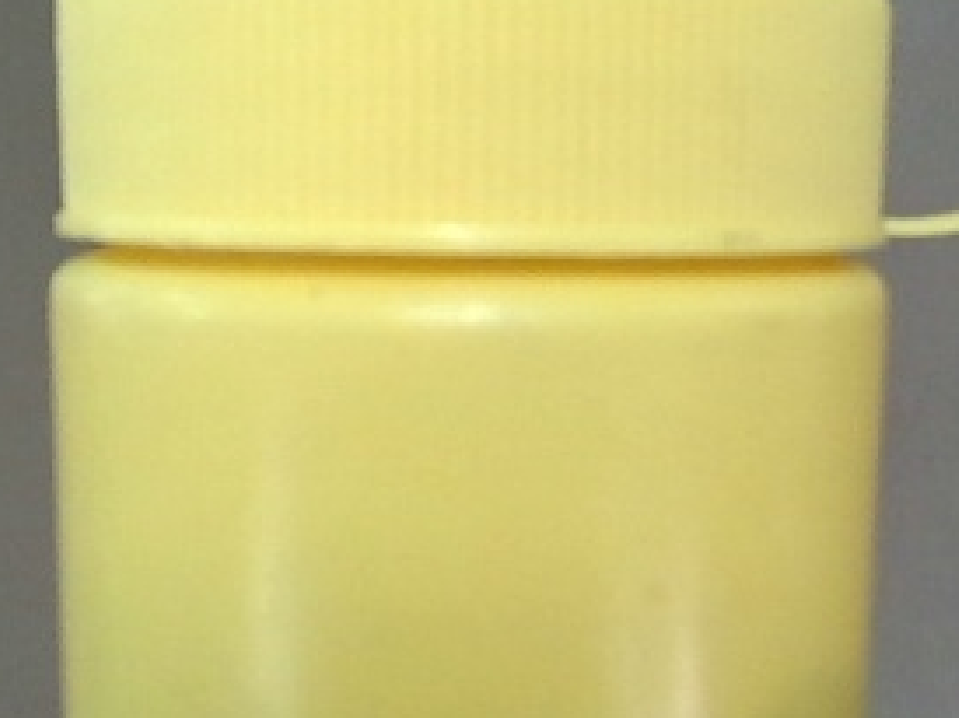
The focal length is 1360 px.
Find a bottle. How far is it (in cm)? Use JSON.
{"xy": [470, 327], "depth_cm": 7.7}
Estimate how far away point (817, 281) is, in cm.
8.8
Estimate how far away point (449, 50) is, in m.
0.076
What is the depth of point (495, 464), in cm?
7.8
